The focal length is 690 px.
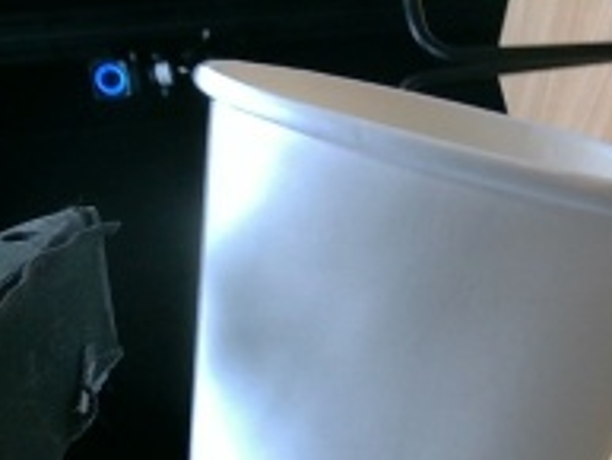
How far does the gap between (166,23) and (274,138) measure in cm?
139.7

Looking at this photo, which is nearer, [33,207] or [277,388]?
[277,388]

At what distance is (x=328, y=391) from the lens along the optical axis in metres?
0.080

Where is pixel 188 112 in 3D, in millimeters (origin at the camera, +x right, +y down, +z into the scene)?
(-244, -251, 1497)

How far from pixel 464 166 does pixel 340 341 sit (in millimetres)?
25

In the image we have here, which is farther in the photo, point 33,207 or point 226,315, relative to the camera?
point 33,207

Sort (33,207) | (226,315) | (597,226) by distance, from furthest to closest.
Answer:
(33,207), (226,315), (597,226)

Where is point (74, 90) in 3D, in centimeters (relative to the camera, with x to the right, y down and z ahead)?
(-48.0, -29.6, 150.3)

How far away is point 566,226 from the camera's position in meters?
0.065

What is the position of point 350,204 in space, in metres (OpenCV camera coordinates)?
(0.005, -0.003, 0.070)

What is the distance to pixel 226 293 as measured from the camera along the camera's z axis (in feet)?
0.289

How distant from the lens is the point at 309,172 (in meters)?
0.071

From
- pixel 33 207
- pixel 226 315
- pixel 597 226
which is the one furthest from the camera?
pixel 33 207

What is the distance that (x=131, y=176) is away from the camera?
148.2 cm

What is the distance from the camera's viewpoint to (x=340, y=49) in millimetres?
1408

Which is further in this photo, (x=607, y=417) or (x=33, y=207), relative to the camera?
(x=33, y=207)

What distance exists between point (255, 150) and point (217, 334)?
1.10 inches

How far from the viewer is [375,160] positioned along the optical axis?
0.066 meters

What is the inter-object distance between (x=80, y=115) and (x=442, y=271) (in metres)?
1.560

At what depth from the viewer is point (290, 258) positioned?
0.077 meters

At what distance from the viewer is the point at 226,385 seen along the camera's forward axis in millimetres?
92

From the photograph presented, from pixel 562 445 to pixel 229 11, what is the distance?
4.593 feet
